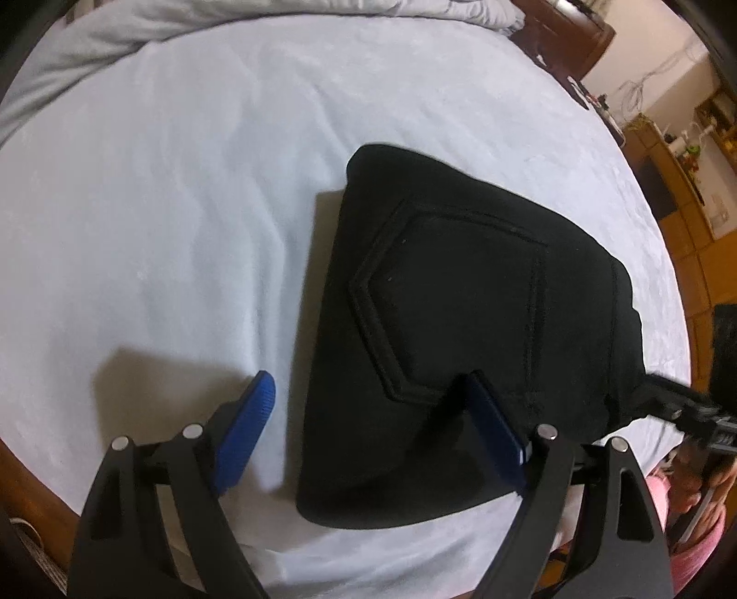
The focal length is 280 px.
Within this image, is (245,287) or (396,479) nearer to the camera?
(396,479)

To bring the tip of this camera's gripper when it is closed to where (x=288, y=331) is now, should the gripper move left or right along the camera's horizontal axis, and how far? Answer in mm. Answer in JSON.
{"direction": "left", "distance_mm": 43}

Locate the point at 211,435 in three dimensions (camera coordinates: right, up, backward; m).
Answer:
(-0.050, -0.041, -0.072)

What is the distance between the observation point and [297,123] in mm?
192

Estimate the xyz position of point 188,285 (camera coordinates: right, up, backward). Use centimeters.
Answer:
(-10.0, 1.0, -13.2)

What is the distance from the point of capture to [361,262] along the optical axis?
0.464ft

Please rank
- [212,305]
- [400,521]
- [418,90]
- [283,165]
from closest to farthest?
[400,521] < [212,305] < [283,165] < [418,90]

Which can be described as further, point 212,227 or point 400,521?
point 212,227

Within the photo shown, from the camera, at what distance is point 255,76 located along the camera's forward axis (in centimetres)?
19.6

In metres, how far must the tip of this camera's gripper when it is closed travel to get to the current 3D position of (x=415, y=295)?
0.046

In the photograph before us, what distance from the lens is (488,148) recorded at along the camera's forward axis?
0.275 metres

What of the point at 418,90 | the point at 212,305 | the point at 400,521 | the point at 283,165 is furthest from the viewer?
the point at 418,90

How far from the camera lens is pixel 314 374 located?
0.441ft

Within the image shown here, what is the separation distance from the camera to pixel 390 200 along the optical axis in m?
0.154

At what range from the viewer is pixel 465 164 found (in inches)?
9.63

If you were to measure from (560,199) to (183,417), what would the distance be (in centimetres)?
44.1

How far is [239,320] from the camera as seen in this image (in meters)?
0.137

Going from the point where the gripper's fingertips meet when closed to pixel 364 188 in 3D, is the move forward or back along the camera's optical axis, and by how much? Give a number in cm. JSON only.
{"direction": "forward", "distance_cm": 3.1}

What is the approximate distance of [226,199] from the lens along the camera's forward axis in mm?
153

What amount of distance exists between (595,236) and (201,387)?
474 millimetres

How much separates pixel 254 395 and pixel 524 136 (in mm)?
467

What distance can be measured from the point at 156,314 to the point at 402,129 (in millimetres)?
249

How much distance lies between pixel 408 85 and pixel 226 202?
0.271 meters

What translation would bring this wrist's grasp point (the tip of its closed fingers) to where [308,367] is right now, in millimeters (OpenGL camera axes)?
(-32, 2, -11)

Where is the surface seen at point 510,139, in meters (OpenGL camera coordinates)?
(0.190, 0.225, -0.309)

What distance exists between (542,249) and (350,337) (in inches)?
5.68

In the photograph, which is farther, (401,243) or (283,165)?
(283,165)
